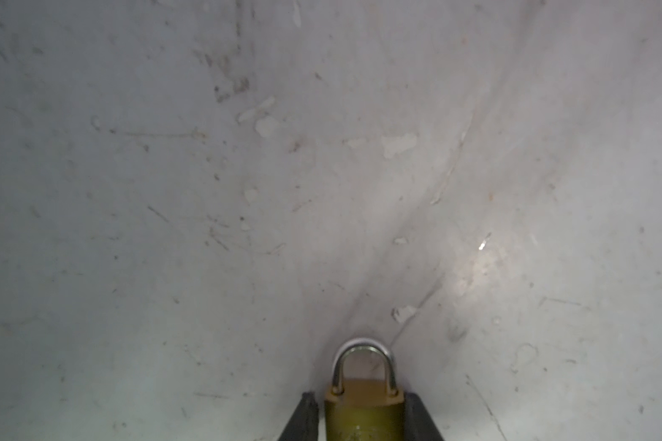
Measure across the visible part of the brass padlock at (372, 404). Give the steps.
Physical span ≈ 2.4 cm
Opposite edges: (325, 404), (403, 404)
Span in the image = 403 − 325 = 78 px
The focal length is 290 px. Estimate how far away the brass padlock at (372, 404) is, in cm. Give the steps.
Depth = focal length × physical span ÷ span in the image = 290 × 2.4 ÷ 78 = 8.9 cm
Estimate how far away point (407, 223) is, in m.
0.082
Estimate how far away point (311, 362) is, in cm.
9.5
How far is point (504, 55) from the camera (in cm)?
7.1
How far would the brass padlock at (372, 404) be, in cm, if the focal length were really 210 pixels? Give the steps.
Depth = focal length × physical span ÷ span in the image = 210 × 2.4 ÷ 78 = 6.5 cm
